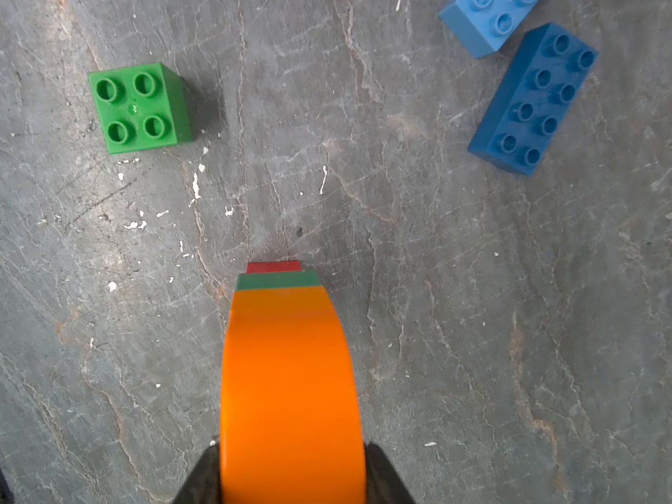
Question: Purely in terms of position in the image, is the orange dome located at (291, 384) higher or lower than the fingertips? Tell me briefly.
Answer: The orange dome located at (291, 384) is higher in the image.

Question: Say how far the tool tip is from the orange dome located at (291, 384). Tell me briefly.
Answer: Straight-line range from the fingertips to the orange dome located at (291, 384): 1.0 in.

